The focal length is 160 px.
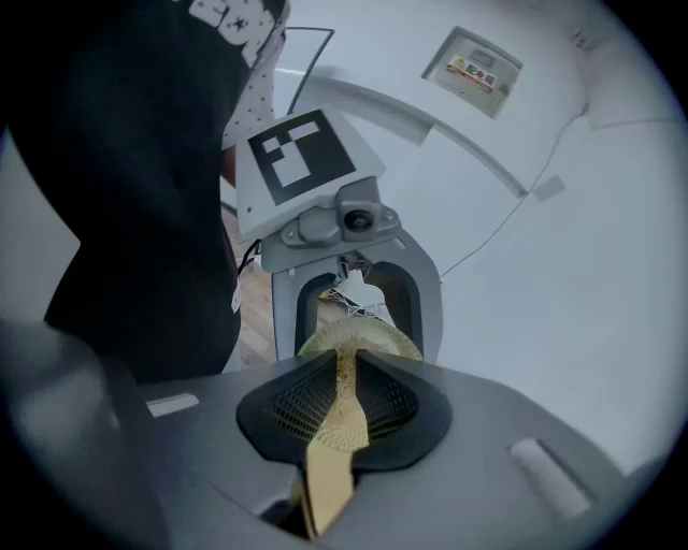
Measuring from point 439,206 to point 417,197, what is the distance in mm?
140

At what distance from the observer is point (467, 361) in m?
0.59

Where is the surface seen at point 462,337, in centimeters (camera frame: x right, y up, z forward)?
(59.8, -34.1, 69.6)

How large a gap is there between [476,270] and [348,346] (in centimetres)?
108.9

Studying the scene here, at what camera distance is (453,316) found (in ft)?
2.77

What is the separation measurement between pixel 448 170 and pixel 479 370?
3.323 ft

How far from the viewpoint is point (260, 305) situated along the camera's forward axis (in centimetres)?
112.0

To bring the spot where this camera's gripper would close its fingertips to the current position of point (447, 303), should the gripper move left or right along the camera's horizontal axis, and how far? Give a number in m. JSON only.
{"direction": "right", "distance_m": 0.661}

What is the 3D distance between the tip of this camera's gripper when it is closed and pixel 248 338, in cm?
119.9

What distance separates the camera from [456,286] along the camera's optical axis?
0.95 meters

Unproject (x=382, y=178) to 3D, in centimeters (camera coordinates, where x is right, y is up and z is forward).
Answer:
(23.4, 61.1, 96.9)

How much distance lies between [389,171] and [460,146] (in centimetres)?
45.2

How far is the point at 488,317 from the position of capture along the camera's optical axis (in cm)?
61.7

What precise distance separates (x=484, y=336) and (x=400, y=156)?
1.10m

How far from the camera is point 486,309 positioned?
0.65m

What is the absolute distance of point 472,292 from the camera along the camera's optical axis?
79.9 cm

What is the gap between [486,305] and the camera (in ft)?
2.18

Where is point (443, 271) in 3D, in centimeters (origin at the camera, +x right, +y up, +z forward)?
(64.7, 0.3, 99.0)

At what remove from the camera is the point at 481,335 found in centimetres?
60.1

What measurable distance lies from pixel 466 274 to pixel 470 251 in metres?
0.15
